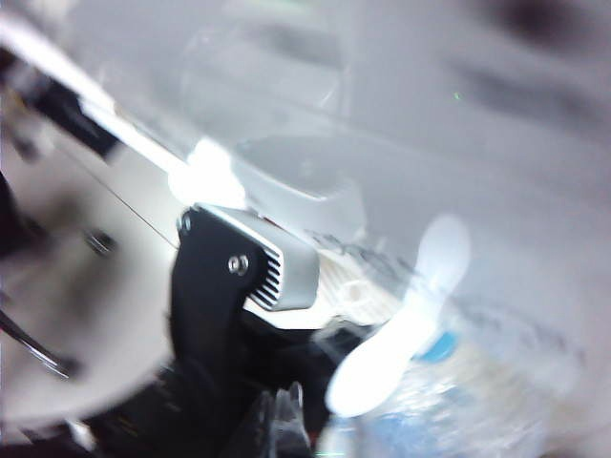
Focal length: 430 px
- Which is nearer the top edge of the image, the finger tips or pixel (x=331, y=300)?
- Pixel (x=331, y=300) is closer to the top edge than the finger tips.
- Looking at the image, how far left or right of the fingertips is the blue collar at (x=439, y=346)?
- Lining my fingers up with the blue collar at (x=439, y=346) takes a sideways move of 2 in right.
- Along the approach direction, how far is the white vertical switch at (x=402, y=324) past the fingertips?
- The approach-axis offset between the TCP and the white vertical switch at (x=402, y=324) is 2 in.
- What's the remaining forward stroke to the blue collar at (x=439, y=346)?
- Looking down the gripper's axis, the fingertips are behind the blue collar at (x=439, y=346) by 2 in.
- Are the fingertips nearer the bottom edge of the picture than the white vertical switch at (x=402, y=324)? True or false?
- True.
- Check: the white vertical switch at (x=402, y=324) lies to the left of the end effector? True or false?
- False.
